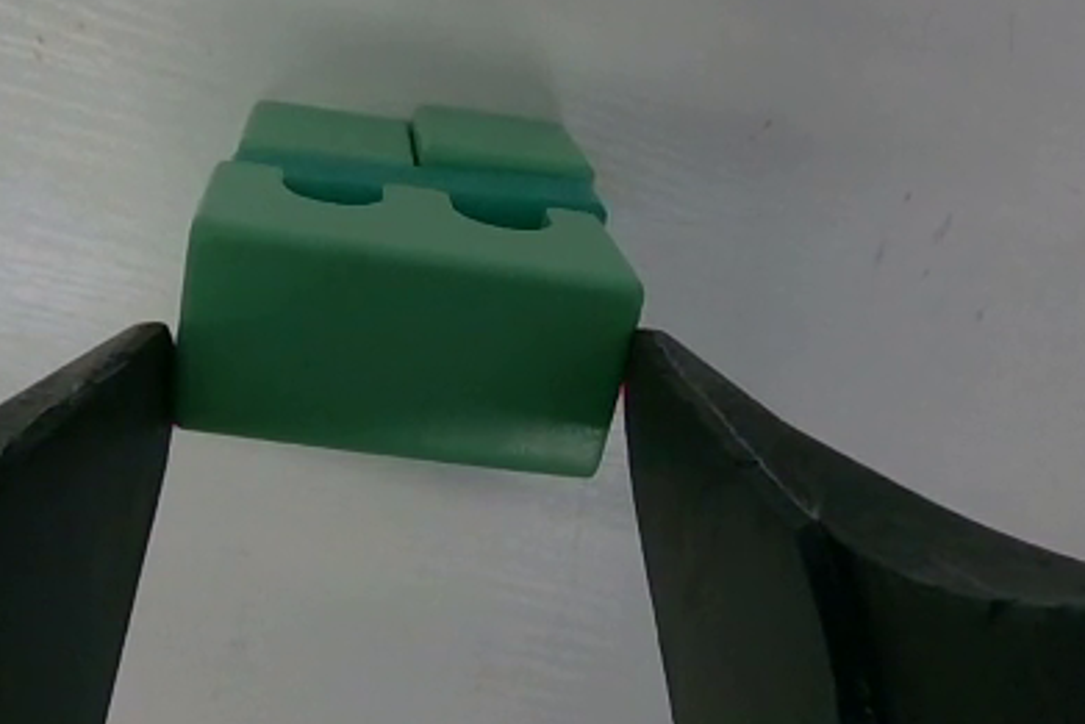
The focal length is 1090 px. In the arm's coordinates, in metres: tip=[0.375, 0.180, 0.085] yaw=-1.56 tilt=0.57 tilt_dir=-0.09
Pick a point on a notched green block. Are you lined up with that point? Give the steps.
Notched green block: at (403, 325)
Where the gripper would land: (395, 353)
Offset right in the image ≈ 0.000 m
Offset up in the image ≈ 0.007 m
Image right, in the arm's axes = (cos(yaw), sin(yaw)) = (cos(-1.56), sin(-1.56)) = (0.011, -1.000)
Image up, in the arm's axes = (-sin(yaw), cos(yaw)) = (1.000, 0.011)
Move = offset right · image right + offset up · image up = 0.000 · (0.011, -1.000) + 0.007 · (1.000, 0.011) = (0.007, 0.000) m
New position = tip + move = (0.375, 0.180) + (0.007, 0.000) = (0.382, 0.180) m
Length of the move = √(0.007² + 0.000²) = 0.007 m
Lined up (within 0.02 m)? 0.007 < 0.02, so yes
